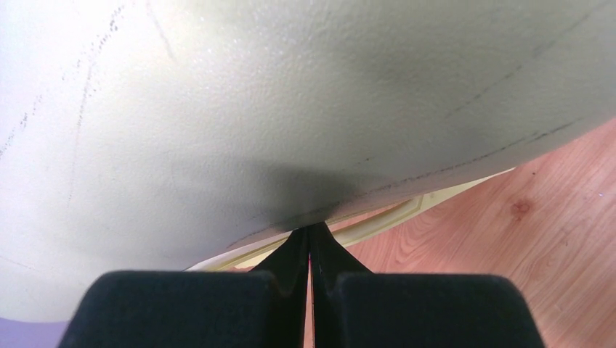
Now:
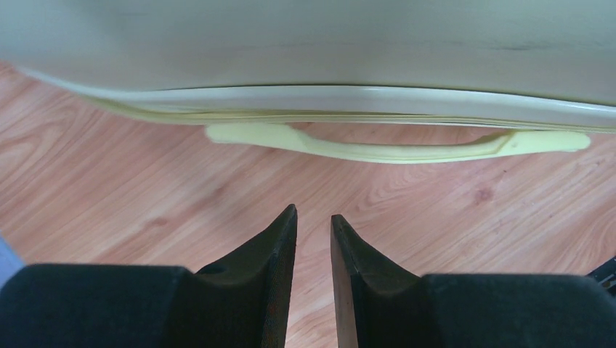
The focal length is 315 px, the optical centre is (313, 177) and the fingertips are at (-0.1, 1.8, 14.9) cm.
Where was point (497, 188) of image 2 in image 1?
[536, 195]
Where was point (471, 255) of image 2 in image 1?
[545, 277]
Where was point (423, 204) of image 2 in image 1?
[457, 240]
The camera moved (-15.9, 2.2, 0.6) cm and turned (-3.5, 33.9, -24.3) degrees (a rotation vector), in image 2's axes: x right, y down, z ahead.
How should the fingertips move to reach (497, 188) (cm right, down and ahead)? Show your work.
In image 1: (536, 195)
Lens distortion: small
Corrected for the turn = (536, 195) rotated by (3.5, -33.9, 24.3) degrees = (307, 213)
Disparity in x = 307 - 497 = -190 px
Pixels from centre = 307 - 313 = -6 px
Depth = (focal length · move right - pixels from centre · move ahead) / disparity = (315 · (-15.9) - (-6) · 0.6) / (-190) = (-5008.5 - (-3.6)) / (-190) = -5004.9 / (-190) = 26.3 cm
Right of the camera ≈ 15.5 cm
Down from the camera ≈ 1.0 cm
Offset = (right, down, depth) - fingertips = (15.5, 1.0, 26.3) - (-0.1, 1.8, 14.9) = (15.6, -0.8, 11.4) cm
Would the fingertips close on that exact spot? no
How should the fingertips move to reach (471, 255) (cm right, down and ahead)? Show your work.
In image 1: (545, 277)
Lens distortion: small
Corrected for the turn = (545, 277) rotated by (3.5, -33.9, 24.3) degrees = (285, 277)
Disparity in x = 285 - 471 = -186 px
Pixels from centre = 285 - 313 = -28 px
Depth = (focal length · move right - pixels from centre · move ahead) / disparity = (315 · (-15.9) - (-28) · 0.6) / (-186) = (-5008.5 - (-16.8)) / (-186) = -4991.7 / (-186) = 26.8 cm
Right of the camera ≈ 13.6 cm
Down from the camera ≈ 6.7 cm
Offset = (right, down, depth) - fingertips = (13.6, 6.7, 26.8) - (-0.1, 1.8, 14.9) = (13.7, 4.9, 11.9) cm
Would the fingertips close on that exact spot? no
